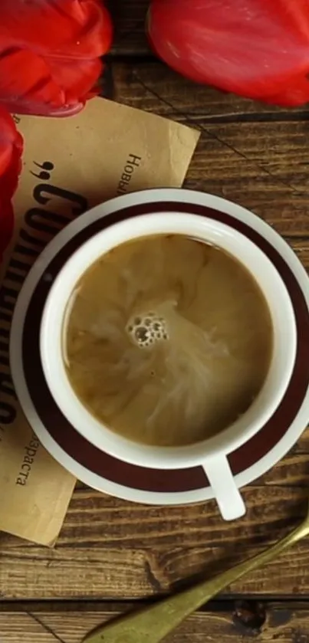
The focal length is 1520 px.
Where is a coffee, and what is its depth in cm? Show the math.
Pixel: (167, 340)
Edge pixels: (147, 443), (187, 237)
Span in the image = √((187 - 147)² + (443 - 237)²) = 210 px
Physical span ≈ 7.6 cm
Distance = focal length · physical span / span in the image = 1520 · 7.6 / 210 = 55.0 cm
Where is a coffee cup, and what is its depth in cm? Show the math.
Pixel: (233, 432)
Edge pixels: (127, 218), (233, 517)
Span in the image = √((233 - 127)² + (517 - 218)²) = 317 px
Physical span ≈ 11.2 cm
Distance = focal length · physical span / span in the image = 1520 · 11.2 / 317 = 53.7 cm
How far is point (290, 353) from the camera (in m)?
0.536
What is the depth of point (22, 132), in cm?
56.8
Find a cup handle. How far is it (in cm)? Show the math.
Pixel: (225, 487)
Edge pixels: (212, 457), (236, 517)
Span in the image = √((236 - 212)² + (517 - 457)²) = 65 px
Physical span ≈ 2.2 cm
Distance = focal length · physical span / span in the image = 1520 · 2.2 / 65 = 51.4 cm
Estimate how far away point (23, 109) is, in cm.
55.5
